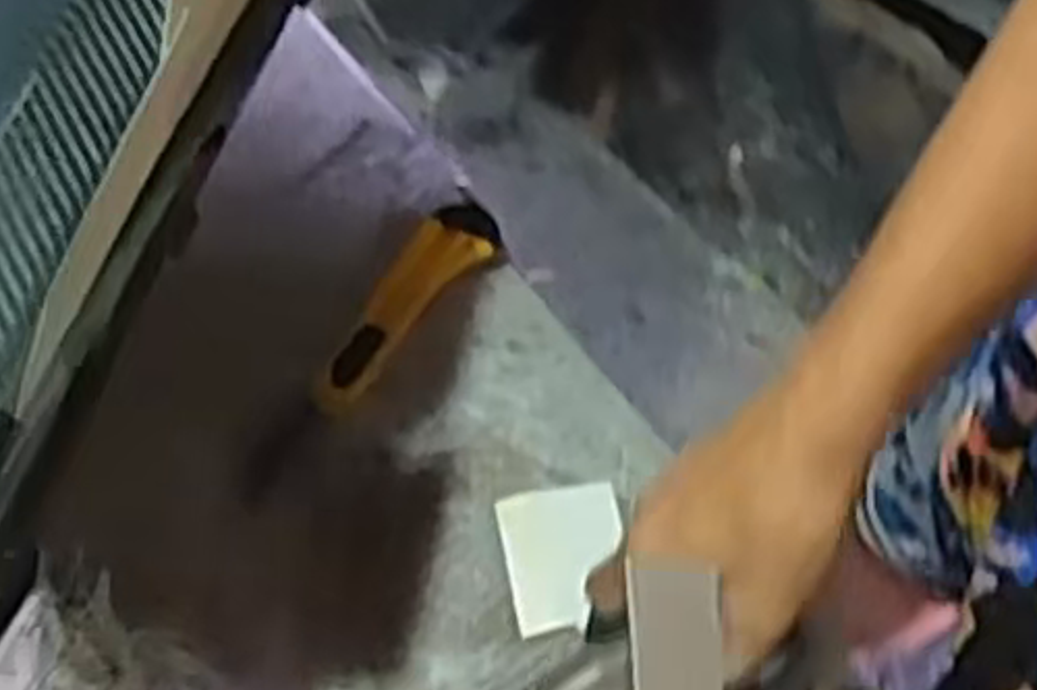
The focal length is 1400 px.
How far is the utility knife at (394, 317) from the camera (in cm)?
74.4
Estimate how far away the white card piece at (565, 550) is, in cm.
66.8
